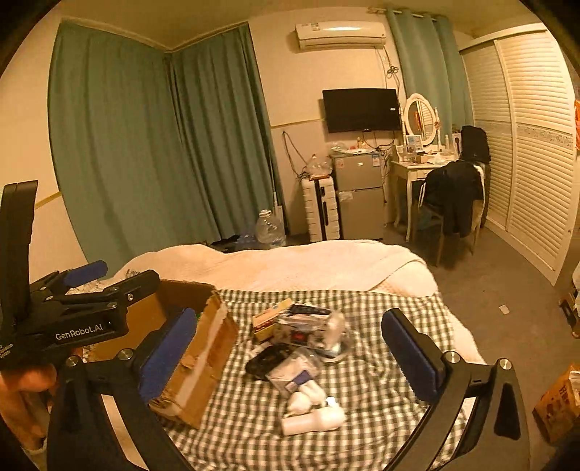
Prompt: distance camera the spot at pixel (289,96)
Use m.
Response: Around 1.80m.

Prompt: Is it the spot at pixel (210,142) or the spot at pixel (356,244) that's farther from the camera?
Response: The spot at pixel (210,142) is further.

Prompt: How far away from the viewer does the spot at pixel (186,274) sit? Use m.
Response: The depth is 0.70m.

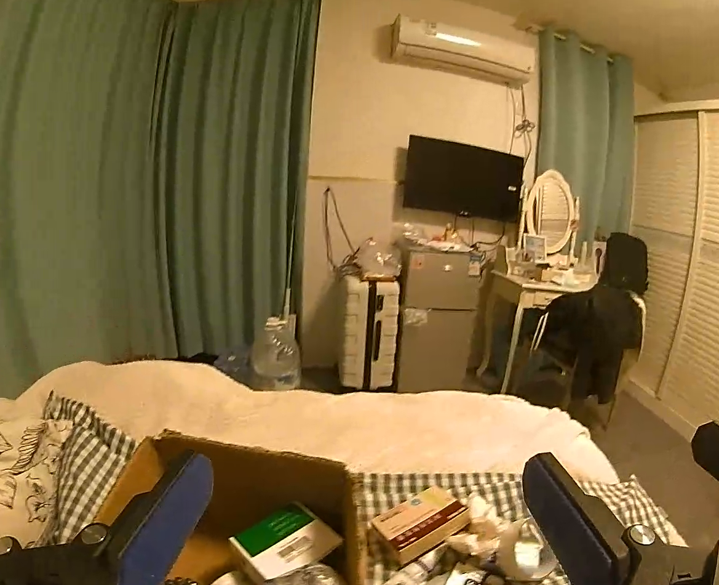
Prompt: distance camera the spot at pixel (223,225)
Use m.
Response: Around 2.13m.

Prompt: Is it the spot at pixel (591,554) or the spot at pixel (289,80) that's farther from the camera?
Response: The spot at pixel (289,80) is further.

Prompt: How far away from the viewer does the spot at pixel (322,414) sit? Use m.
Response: The depth is 0.64m.

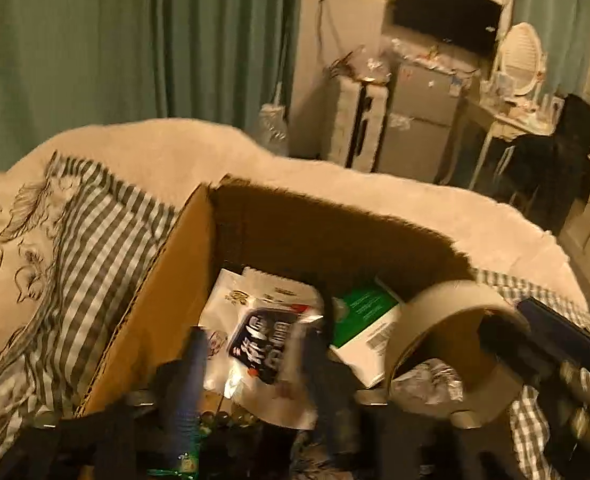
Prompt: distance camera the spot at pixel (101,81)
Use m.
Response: Around 1.26m.

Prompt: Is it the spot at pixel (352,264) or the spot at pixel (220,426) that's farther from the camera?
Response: The spot at pixel (352,264) is further.

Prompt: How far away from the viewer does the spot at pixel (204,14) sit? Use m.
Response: The depth is 1.62m.

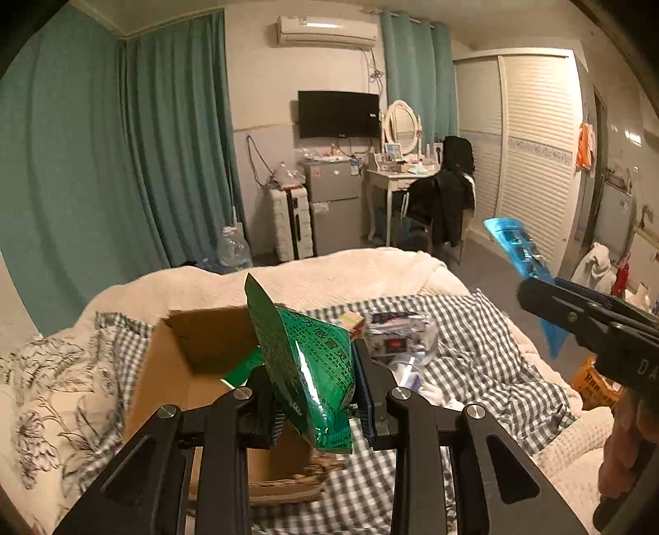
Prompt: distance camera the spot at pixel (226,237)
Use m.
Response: Around 1.66m.

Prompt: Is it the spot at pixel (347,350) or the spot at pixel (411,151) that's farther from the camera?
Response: The spot at pixel (411,151) is further.

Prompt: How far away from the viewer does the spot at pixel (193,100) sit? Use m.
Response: The depth is 1.49m.

